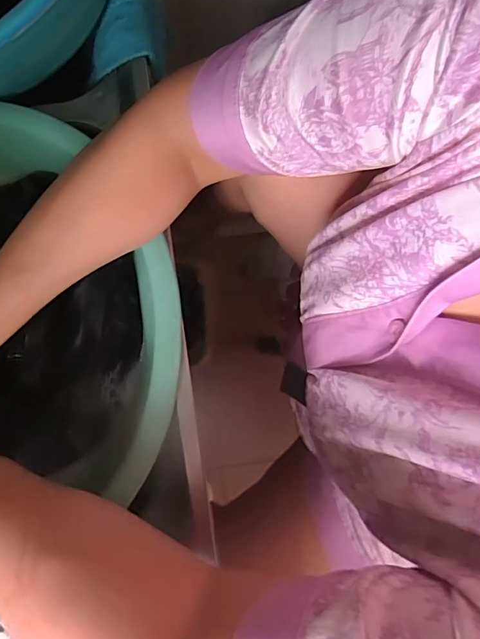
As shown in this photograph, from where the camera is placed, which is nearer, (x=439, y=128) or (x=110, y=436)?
(x=439, y=128)

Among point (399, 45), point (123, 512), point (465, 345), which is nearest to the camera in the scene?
point (399, 45)

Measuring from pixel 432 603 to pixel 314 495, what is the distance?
1.773 ft

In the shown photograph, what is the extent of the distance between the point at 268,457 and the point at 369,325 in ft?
3.005

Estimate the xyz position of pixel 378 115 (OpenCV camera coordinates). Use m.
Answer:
(0.065, -0.103, 0.217)

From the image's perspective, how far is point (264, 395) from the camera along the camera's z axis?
3.825 ft

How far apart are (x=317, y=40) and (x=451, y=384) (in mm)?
199

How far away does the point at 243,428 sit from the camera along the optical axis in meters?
1.168

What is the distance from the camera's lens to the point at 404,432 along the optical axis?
274mm

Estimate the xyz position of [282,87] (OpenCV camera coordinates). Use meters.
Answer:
(0.022, -0.131, 0.231)

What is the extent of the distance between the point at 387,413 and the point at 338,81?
7.41 inches

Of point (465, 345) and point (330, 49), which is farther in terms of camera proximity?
point (465, 345)

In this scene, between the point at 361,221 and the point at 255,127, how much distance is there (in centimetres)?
10.0

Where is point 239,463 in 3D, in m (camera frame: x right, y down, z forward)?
(-0.026, 0.330, 1.167)

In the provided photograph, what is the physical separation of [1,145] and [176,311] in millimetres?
241

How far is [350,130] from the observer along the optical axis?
9.03 inches

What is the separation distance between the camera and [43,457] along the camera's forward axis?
0.398 meters

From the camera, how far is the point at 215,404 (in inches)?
44.74

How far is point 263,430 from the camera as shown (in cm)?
118.1

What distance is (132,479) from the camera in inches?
13.83

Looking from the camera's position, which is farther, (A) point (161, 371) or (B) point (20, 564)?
(A) point (161, 371)

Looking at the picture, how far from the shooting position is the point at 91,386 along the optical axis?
0.419m

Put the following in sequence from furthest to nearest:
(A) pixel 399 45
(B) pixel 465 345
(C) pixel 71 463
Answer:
(C) pixel 71 463 > (B) pixel 465 345 > (A) pixel 399 45
